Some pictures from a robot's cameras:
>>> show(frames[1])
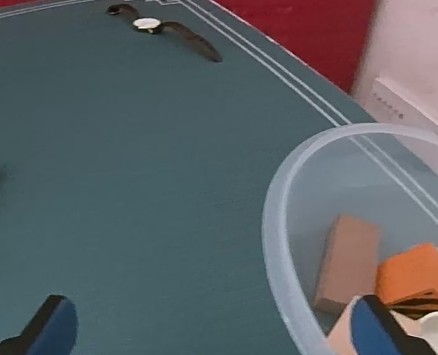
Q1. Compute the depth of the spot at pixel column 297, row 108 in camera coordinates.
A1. 31.8 centimeters

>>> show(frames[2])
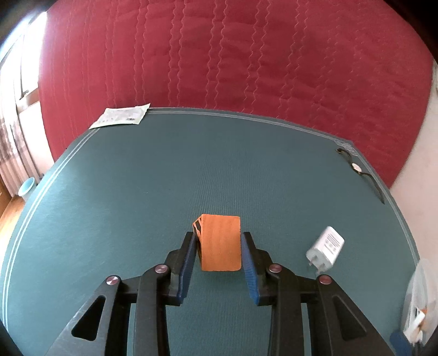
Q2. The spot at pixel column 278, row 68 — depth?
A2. 32.6 centimeters

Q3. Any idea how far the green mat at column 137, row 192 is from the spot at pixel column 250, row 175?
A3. 15.2 centimeters

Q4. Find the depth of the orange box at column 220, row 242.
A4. 11.4 centimeters

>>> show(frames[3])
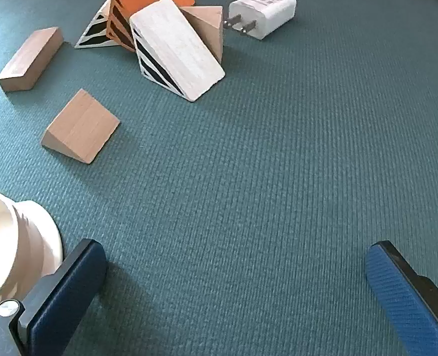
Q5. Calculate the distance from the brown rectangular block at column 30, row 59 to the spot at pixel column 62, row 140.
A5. 9.2 centimeters

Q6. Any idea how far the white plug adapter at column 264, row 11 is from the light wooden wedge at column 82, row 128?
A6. 13.3 centimeters

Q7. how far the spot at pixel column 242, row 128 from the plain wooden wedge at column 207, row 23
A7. 6.4 centimeters

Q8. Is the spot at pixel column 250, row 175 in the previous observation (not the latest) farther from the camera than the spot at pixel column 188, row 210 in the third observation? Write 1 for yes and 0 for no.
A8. 1

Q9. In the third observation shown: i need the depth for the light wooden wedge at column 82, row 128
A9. 14.0 centimeters

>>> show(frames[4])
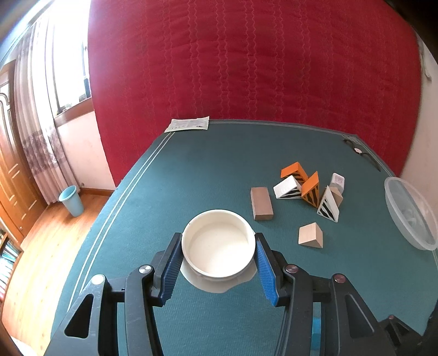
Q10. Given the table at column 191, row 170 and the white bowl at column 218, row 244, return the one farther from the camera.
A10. The table

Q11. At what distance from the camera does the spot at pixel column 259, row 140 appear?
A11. 44.5 centimeters

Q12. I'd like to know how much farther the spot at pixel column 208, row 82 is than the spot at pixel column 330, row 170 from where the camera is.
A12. 17.8 centimeters

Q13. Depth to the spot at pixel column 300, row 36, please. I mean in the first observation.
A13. 76.5 centimeters

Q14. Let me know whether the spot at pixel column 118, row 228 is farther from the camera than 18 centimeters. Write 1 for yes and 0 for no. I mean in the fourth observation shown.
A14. 1

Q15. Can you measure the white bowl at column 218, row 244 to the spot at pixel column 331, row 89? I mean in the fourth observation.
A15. 68.5 centimeters

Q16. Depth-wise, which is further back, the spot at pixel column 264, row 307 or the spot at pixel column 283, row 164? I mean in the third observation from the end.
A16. The spot at pixel column 283, row 164

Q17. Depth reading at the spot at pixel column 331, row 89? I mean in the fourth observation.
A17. 44.9 centimeters

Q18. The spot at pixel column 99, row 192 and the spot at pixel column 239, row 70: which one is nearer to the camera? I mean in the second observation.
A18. The spot at pixel column 99, row 192

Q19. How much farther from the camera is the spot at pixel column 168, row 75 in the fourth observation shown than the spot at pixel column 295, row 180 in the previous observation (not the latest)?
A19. 36.6 centimeters

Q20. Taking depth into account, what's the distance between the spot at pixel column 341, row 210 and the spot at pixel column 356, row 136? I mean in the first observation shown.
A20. 5.2 centimeters

